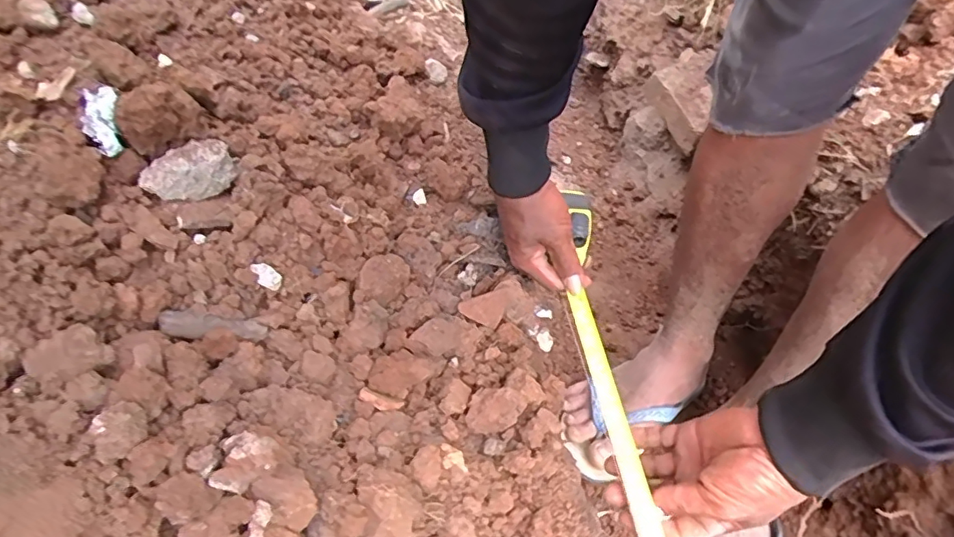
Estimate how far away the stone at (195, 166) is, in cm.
39.5
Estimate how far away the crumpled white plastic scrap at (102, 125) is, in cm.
38.3
